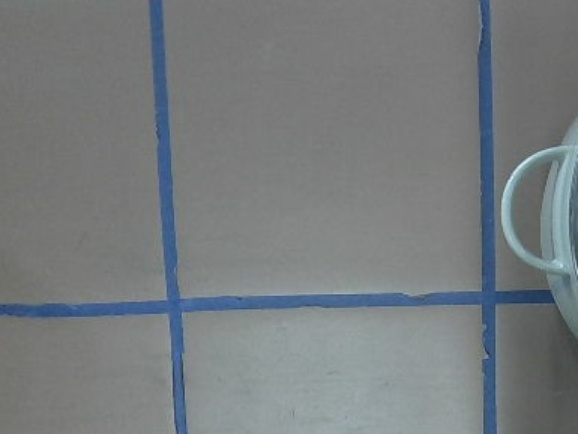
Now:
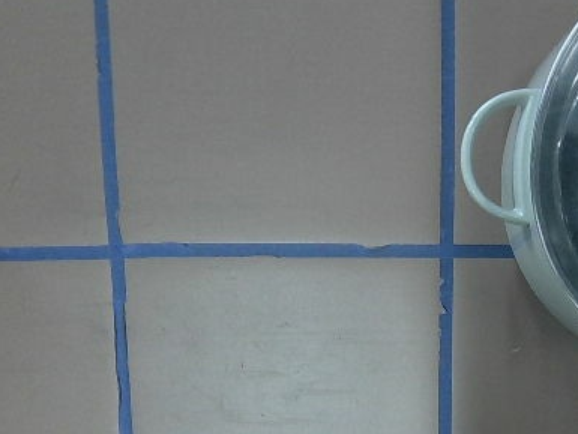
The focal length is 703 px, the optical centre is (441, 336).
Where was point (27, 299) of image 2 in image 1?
[92, 352]
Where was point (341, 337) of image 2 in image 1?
[388, 383]
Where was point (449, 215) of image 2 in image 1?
[491, 263]
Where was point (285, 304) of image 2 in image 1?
[334, 352]
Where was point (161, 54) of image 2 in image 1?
[215, 120]
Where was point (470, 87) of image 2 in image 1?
[508, 140]
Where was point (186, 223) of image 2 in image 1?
[240, 277]
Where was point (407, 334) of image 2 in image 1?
[452, 379]
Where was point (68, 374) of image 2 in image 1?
[129, 423]
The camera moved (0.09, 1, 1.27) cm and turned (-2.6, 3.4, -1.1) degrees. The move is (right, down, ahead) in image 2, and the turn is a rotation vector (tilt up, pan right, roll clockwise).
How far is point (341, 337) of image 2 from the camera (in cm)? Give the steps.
In image 1: (388, 383)
Lens distortion: small
With the camera's turn undone = (388, 383) rotated by (2.6, -3.4, 1.1) degrees = (345, 350)
Parallax in y = 350 - 337 = 13 px
Pixels from centre = 350 - 336 = 14 px
Depth = (focal length * move down - pixels from centre * move ahead) / parallax = (703 * 1 - 14 * 1.27) / 13 = (703 - 17.78) / 13 = 685.22 / 13 = 52.7 cm
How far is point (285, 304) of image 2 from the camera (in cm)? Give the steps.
In image 1: (334, 352)
Lens distortion: small
With the camera's turn undone = (334, 352) rotated by (2.6, -3.4, 1.1) degrees = (291, 318)
Parallax in y = 318 - 304 = 14 px
Pixels from centre = 318 - 336 = -18 px
Depth = (focal length * move down - pixels from centre * move ahead) / parallax = (703 * 1 - (-18) * 1.27) / 14 = (703 - (-22.86)) / 14 = 725.86 / 14 = 51.8 cm
